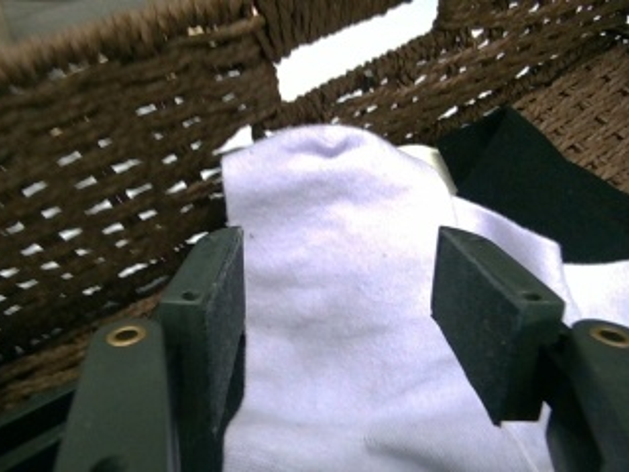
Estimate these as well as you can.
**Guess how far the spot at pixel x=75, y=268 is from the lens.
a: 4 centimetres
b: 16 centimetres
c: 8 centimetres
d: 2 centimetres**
b

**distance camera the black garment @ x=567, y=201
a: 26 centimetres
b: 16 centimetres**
b

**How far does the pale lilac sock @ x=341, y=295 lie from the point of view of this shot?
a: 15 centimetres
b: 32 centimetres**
a

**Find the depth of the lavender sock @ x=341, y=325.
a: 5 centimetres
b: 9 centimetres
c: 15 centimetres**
c

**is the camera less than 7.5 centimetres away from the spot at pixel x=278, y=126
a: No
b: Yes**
a

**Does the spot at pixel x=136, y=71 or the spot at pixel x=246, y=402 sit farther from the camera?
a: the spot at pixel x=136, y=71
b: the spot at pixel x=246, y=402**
b

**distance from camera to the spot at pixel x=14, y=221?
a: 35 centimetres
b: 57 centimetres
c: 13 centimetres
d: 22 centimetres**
c

